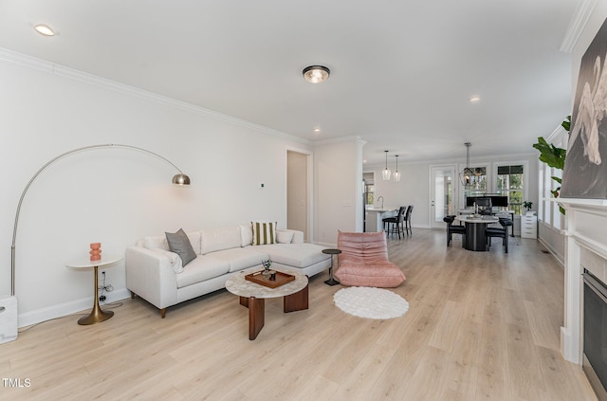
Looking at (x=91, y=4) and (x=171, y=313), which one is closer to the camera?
(x=91, y=4)

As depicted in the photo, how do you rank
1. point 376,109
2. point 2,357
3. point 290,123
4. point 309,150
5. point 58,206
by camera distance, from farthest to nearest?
point 309,150
point 290,123
point 376,109
point 58,206
point 2,357

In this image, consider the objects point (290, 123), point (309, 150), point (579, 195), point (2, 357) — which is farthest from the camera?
point (309, 150)

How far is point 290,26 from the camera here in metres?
2.14

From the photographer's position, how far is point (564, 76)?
300cm

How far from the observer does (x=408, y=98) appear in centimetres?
368

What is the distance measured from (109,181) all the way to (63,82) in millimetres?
1158

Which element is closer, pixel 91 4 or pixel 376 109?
pixel 91 4

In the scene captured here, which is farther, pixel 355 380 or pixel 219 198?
pixel 219 198

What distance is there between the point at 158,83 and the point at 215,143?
1.29m

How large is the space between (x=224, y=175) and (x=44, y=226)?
7.74 feet

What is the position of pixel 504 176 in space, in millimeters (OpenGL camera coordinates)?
(6585, 778, -8492)

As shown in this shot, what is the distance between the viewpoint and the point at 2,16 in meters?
2.05

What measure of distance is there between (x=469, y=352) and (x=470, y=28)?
2.72 meters

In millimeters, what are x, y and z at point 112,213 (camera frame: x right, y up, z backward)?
(-2391, -166, -3236)

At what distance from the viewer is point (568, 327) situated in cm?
210

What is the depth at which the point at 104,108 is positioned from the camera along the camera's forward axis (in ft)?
10.4

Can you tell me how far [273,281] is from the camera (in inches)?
108

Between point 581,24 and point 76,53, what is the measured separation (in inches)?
176

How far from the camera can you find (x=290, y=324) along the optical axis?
2.68 m

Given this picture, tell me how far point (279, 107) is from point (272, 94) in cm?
53

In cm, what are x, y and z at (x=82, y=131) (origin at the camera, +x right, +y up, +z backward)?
(-258, 81, -303)

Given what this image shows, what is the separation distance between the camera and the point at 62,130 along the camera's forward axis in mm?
2885
